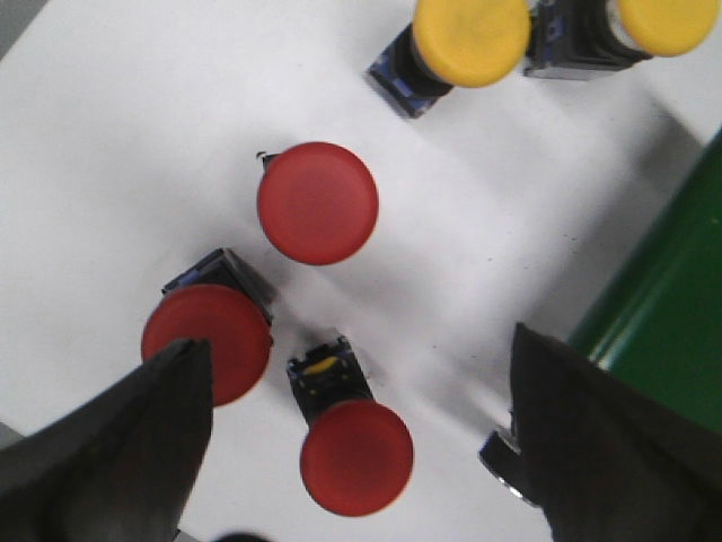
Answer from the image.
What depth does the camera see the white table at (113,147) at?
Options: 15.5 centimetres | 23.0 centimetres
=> 23.0 centimetres
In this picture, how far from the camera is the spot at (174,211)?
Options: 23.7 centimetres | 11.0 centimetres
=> 23.7 centimetres
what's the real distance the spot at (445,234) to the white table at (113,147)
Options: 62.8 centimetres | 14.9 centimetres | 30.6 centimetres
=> 14.9 centimetres
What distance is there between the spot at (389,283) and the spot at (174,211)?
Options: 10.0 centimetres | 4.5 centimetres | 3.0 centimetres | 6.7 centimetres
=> 10.0 centimetres
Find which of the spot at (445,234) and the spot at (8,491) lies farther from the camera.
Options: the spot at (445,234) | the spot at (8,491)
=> the spot at (445,234)
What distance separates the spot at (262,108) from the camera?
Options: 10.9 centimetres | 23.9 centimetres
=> 23.9 centimetres
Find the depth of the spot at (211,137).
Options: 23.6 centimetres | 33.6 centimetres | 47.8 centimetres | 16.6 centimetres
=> 23.6 centimetres
